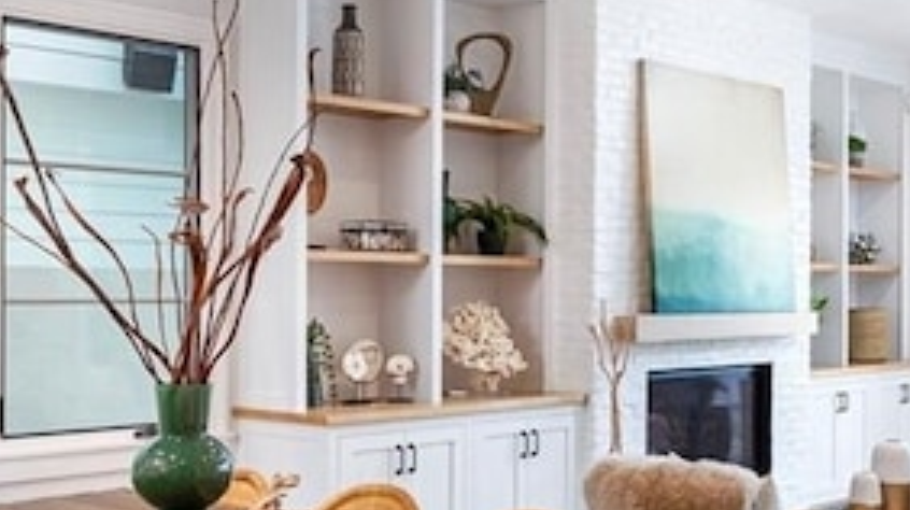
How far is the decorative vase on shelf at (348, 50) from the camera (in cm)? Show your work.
Opposite edges: (348, 3), (347, 97)
Real span ≈ 39.9 cm
Apparent span = sqrt((348 - 347)^2 + (97 - 3)^2) = 94 px
Focal length ≈ 1280 px
Depth = focal length * real span / apparent span = 1280 * 39.9 / 94 = 543.3 cm
